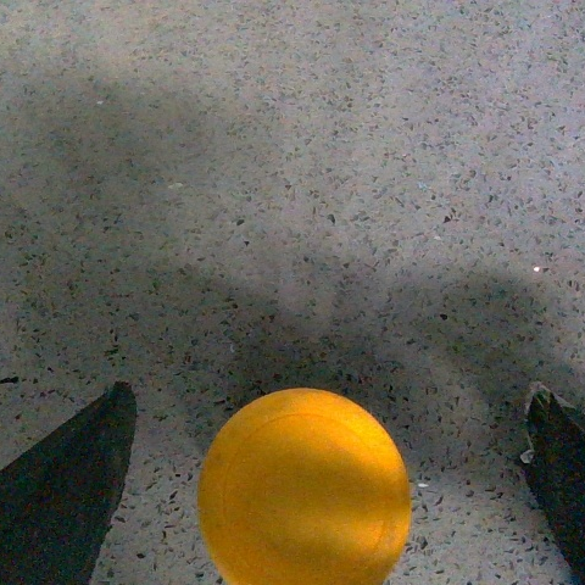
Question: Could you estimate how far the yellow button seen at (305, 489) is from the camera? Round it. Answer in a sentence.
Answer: The distance from the camera to the yellow button seen at (305, 489) comes out to 8 cm.

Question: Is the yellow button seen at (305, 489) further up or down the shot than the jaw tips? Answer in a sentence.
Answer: The yellow button seen at (305, 489) is further down in the shot.

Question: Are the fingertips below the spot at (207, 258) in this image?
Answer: Yes.

